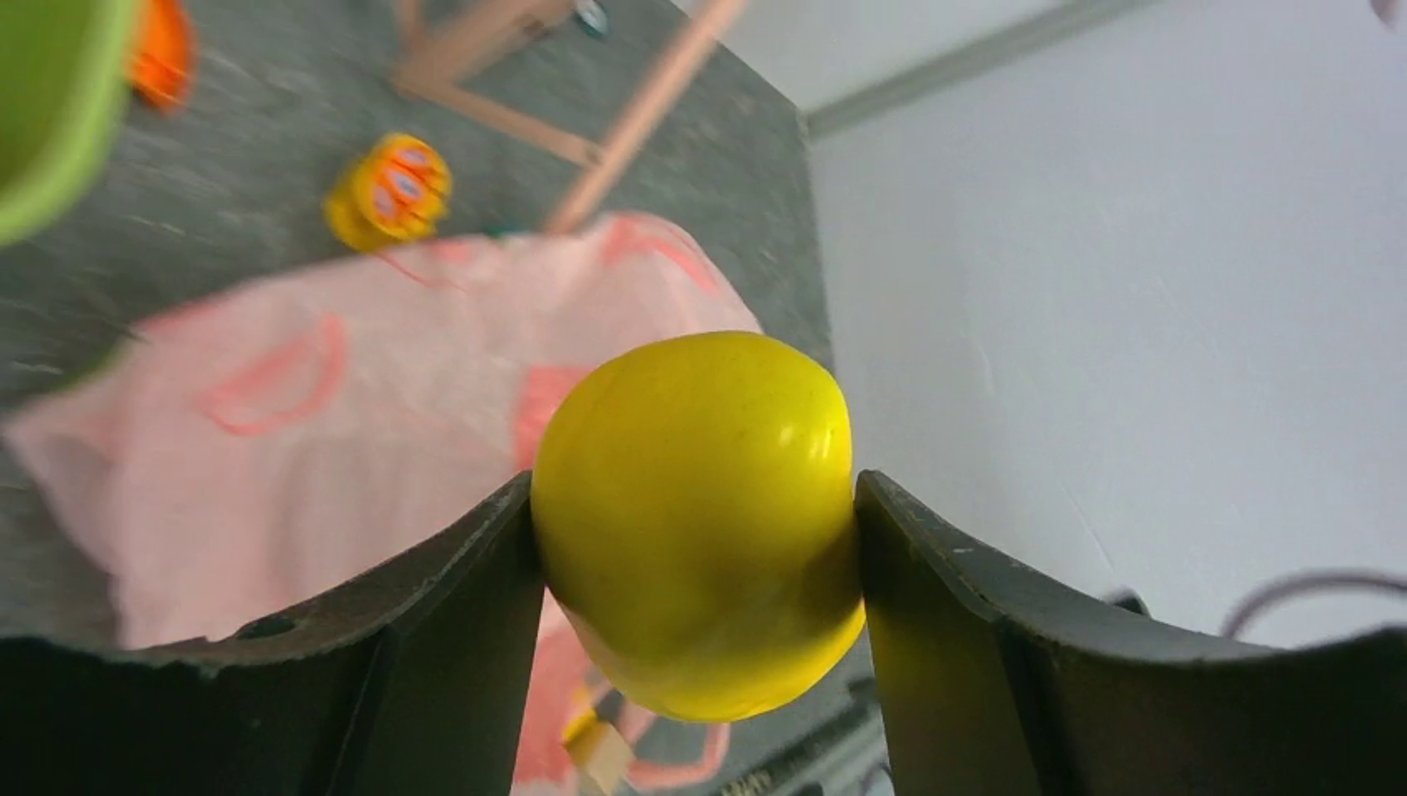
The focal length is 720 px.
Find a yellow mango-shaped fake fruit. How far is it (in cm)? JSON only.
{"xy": [691, 473], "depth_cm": 11.6}
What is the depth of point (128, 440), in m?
0.222
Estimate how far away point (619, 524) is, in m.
0.118
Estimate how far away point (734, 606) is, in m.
0.120
